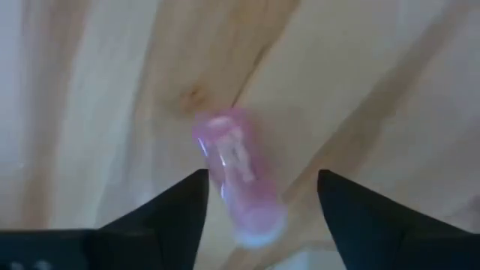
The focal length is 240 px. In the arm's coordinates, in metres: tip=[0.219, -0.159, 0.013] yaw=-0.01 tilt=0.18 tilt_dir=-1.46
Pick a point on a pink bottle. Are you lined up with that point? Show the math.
Pink bottle: pixel (239, 174)
Going straight down, the gripper lands at: (262, 164)
Gap right in the picture ≈ -0.011 m
Gap up in the picture ≈ -0.004 m
Picture right, in the arm's axes = (cos(yaw), sin(yaw)) = (cos(-0.01), sin(-0.01)) = (1.000, -0.010)
Picture up, in the arm's axes = (-sin(yaw), cos(yaw)) = (0.010, 1.000)
Move = gap right × picture right + gap up × picture up = -0.011 × (1.000, -0.010) + (-0.004) × (0.010, 1.000) = (-0.011, -0.004) m
Target = tip + move = (0.219, -0.159) + (-0.011, -0.004) = (0.208, -0.163) m
Length of the move = √((-0.011)² + (-0.004)²) = 0.012 m
Lined up (within 0.02 m)? 0.012 < 0.02, so yes
